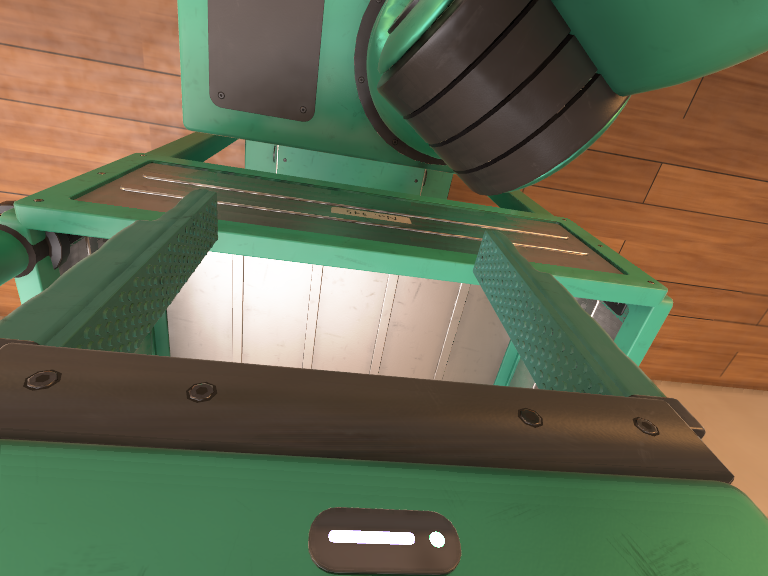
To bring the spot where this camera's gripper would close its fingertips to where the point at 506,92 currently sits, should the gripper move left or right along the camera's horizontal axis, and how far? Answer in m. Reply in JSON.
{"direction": "right", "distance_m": 0.077}

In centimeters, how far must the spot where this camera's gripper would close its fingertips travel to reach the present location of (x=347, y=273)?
25.7

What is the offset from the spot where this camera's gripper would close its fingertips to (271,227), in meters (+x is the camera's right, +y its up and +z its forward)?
(-0.063, 0.015, 0.081)

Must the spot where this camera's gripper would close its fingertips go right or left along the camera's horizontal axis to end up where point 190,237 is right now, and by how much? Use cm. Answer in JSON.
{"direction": "left", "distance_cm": 6.0}

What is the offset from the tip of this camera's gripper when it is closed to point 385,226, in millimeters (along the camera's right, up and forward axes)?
(16, 23, 131)

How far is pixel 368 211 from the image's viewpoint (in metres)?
0.37

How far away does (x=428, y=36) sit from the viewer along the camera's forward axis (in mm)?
205

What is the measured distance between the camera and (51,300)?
3.96 inches

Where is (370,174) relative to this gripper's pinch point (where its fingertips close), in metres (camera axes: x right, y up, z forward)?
(-0.018, 0.254, 0.823)

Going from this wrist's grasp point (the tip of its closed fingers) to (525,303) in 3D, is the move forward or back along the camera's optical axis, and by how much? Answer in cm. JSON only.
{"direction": "back", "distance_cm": 4.9}

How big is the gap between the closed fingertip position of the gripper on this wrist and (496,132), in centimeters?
9.8

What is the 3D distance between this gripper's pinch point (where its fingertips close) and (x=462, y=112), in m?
0.09

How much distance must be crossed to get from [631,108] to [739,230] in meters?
0.63

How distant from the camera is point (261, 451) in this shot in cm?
6.2

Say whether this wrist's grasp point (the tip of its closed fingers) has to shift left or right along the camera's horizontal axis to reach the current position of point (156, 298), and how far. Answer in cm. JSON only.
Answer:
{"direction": "left", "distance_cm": 5.9}

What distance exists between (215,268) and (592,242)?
0.38 m

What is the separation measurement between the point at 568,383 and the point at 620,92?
6.69 inches

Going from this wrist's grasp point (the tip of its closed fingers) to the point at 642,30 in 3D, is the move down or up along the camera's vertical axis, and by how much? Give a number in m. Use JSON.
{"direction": "up", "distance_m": 0.083}

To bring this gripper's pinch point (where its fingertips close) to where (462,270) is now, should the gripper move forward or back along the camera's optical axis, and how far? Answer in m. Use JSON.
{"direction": "forward", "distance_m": 0.087}

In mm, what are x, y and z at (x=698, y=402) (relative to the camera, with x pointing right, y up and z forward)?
(1242, -452, 1646)
